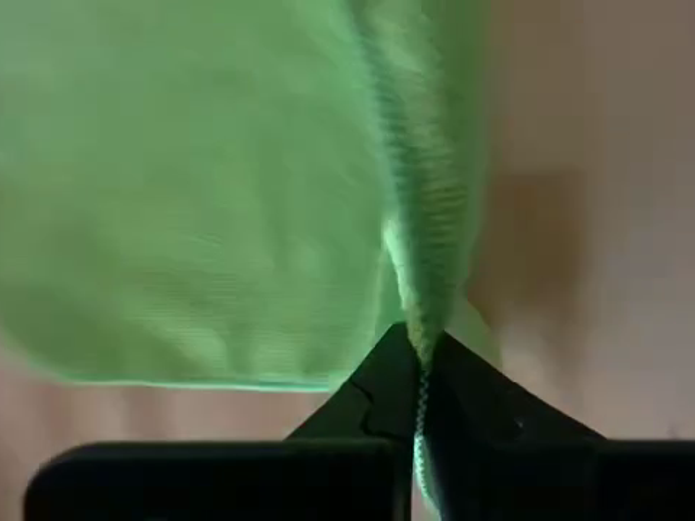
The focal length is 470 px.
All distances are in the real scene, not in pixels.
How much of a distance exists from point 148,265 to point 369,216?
0.11 metres

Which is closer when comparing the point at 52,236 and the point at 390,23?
the point at 390,23

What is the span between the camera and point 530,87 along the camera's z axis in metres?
0.19

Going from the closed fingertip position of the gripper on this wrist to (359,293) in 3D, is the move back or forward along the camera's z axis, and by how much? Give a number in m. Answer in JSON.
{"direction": "forward", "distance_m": 0.087}

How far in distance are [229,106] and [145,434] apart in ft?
0.56

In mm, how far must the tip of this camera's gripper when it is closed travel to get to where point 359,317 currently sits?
88

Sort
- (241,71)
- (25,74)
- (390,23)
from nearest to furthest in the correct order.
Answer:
(390,23) < (241,71) < (25,74)

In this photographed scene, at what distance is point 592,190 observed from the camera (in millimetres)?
182

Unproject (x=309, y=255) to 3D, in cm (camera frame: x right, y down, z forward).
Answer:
(-1.6, -0.2, 20.3)

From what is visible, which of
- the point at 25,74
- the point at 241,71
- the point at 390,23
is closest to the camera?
the point at 390,23

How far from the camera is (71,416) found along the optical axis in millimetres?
258

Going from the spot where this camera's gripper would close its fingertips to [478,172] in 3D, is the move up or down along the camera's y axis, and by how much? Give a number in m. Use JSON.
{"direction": "up", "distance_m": 0.057}

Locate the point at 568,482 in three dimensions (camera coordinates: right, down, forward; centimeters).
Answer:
(1.9, 1.9, 3.9)

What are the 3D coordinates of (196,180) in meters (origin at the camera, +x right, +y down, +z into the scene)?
(-0.069, -0.037, 0.219)

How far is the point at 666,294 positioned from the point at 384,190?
120 millimetres

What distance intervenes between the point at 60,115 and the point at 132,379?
135 mm

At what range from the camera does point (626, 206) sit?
7.05 inches

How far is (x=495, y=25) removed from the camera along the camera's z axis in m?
0.19

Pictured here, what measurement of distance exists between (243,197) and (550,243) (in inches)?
5.26

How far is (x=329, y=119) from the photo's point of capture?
0.636 feet

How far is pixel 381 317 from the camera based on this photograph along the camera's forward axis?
0.623 feet

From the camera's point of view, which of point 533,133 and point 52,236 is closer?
point 533,133

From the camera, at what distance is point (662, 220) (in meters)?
0.18

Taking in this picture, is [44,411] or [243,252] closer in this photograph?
[243,252]

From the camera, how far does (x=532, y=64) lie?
185 millimetres

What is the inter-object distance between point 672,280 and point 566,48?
0.10 meters

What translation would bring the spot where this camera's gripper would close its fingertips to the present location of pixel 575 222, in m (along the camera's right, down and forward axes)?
(0.075, -0.036, 0.076)
